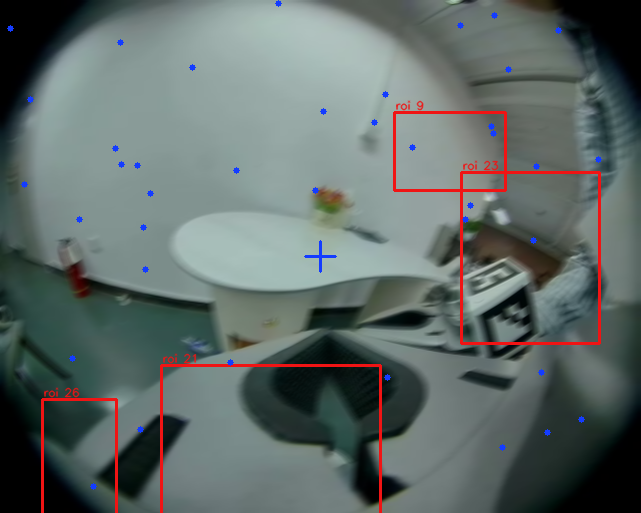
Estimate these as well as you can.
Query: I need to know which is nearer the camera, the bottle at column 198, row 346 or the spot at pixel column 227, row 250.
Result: spot at pixel column 227, row 250
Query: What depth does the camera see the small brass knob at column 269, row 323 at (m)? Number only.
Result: 0.358
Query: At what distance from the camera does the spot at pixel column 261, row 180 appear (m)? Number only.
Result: 0.646
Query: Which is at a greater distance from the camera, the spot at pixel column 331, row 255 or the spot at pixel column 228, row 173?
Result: spot at pixel column 228, row 173
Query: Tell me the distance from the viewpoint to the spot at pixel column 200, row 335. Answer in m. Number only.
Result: 0.703
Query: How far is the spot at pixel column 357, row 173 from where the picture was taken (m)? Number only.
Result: 0.766
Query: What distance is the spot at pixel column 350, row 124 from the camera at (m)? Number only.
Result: 0.631
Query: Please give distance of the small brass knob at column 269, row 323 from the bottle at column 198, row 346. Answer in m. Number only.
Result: 0.669
